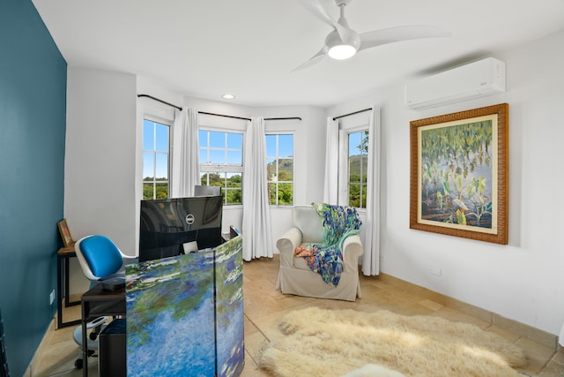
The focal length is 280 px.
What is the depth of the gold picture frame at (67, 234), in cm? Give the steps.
Edge pixels: (60, 220), (70, 247)
Physical size ≈ 28.2 cm
Size in pixels = √((70 - 60)² + (247 - 220)²) = 29 px
Depth = focal length · physical size / size in pixels = 280 · 28.2 / 29 = 272.3 cm
